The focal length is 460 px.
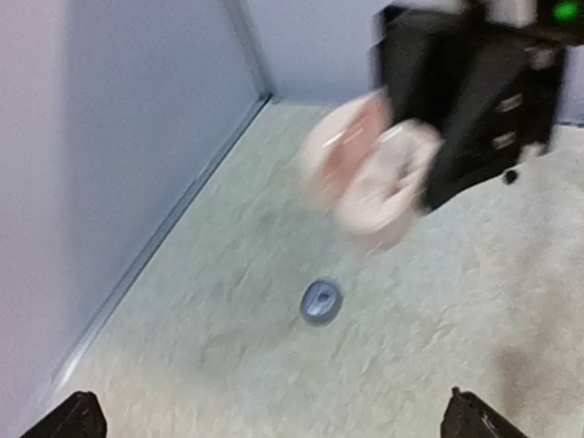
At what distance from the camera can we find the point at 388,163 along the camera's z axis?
0.159 m

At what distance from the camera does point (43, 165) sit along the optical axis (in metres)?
0.602

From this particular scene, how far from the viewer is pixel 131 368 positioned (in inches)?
24.96

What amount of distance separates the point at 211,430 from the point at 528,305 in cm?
43.6

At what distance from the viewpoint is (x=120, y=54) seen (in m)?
0.688

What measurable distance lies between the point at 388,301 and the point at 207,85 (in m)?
0.571

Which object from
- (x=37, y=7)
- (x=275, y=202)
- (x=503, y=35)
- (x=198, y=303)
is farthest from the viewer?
(x=275, y=202)

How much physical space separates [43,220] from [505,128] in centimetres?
63.6

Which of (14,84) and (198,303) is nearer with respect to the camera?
(14,84)

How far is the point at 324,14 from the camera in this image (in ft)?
2.814

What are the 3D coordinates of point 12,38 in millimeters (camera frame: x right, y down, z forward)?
(-382, -242, 512)

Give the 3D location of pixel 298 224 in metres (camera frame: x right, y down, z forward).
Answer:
(0.010, 0.009, 0.746)

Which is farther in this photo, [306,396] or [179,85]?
[179,85]

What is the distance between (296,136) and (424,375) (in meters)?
0.542

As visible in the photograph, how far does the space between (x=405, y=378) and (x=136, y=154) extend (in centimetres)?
56.4

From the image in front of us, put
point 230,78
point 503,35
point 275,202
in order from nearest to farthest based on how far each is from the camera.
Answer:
point 503,35 < point 275,202 < point 230,78

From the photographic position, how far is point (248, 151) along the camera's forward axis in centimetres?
91.2

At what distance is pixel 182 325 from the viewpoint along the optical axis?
666mm

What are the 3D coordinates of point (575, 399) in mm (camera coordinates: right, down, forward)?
(330, 215, 440)

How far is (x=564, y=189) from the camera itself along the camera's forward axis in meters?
0.640

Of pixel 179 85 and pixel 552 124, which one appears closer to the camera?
pixel 552 124

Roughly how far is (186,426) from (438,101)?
1.696 ft

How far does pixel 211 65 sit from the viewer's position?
0.897m
